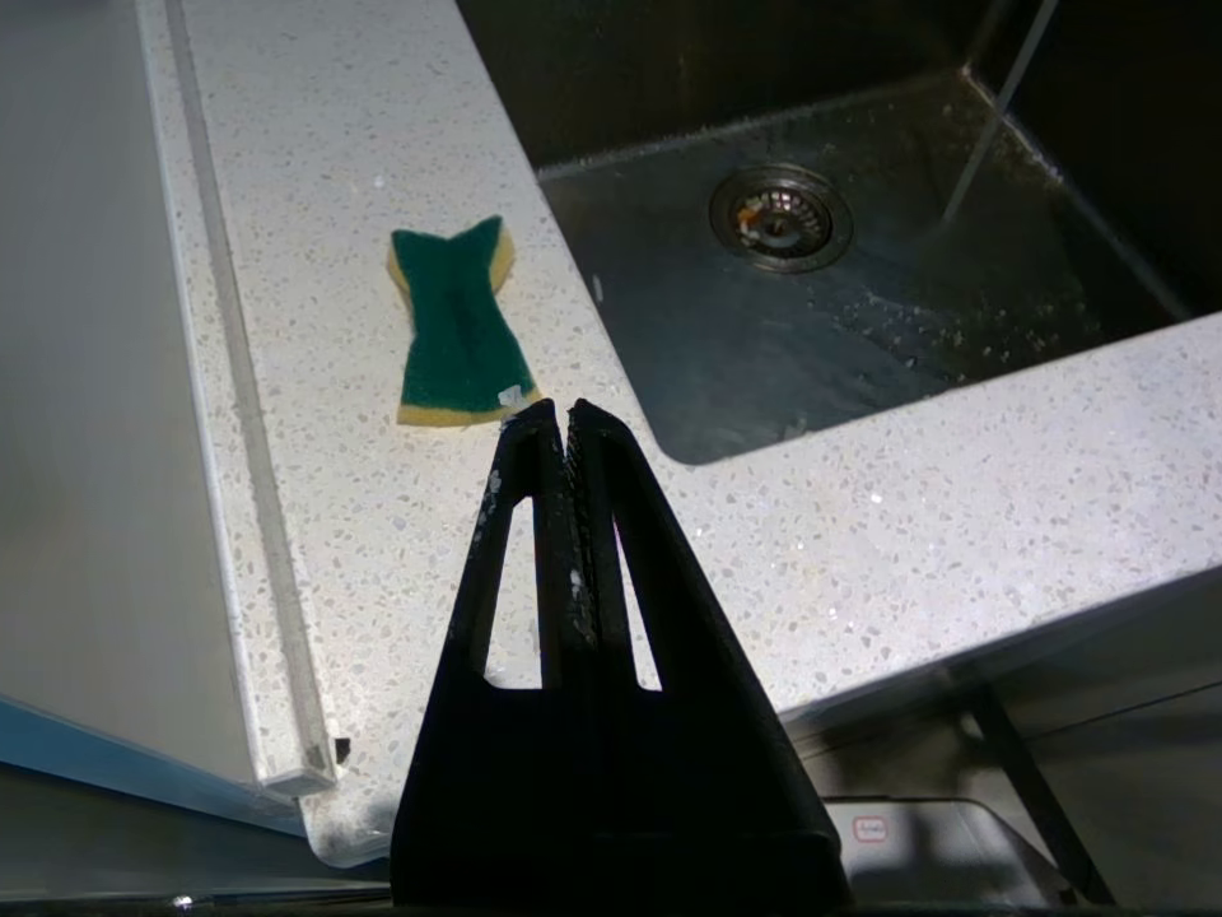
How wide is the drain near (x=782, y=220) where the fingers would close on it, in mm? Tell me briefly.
Looks like 114 millimeters.
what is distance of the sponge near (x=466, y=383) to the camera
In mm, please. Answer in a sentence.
It's roughly 356 millimeters from the lens.
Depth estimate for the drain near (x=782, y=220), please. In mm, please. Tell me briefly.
Looks like 668 millimeters.
